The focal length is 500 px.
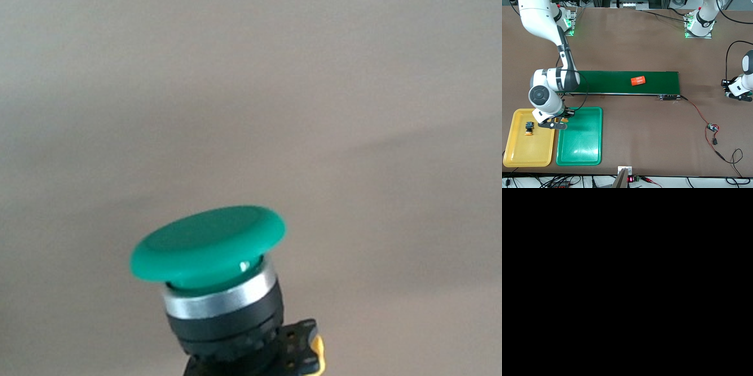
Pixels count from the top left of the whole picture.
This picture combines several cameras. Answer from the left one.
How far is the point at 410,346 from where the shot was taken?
25.5 centimetres

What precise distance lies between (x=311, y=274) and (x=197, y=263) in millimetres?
135

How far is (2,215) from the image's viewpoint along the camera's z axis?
9.54 inches

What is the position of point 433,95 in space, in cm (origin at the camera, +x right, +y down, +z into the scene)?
(7.9, -4.0, 21.3)

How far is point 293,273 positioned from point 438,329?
8.4cm

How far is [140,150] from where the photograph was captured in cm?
22.8

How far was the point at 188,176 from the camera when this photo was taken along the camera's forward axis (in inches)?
9.10

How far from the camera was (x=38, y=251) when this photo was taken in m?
0.247

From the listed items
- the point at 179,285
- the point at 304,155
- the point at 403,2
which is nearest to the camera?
the point at 179,285

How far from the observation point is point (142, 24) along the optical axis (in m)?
0.211

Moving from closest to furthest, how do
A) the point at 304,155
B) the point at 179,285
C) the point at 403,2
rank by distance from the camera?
the point at 179,285 → the point at 403,2 → the point at 304,155

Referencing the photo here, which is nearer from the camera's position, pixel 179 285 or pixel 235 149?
pixel 179 285

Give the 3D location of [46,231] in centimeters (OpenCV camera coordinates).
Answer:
(-9.5, 2.1, 24.4)

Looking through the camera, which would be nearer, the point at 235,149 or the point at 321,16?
the point at 321,16

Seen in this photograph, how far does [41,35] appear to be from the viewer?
0.215 m

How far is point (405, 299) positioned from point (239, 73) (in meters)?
0.136

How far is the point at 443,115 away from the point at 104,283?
179mm

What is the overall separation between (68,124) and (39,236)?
0.057 m

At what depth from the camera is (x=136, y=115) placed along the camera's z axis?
223 millimetres

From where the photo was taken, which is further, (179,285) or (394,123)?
(394,123)

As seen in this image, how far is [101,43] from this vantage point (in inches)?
8.45

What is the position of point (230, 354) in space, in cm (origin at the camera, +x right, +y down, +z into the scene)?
(-0.5, 4.1, 12.1)

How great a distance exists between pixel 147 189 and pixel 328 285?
0.098 metres
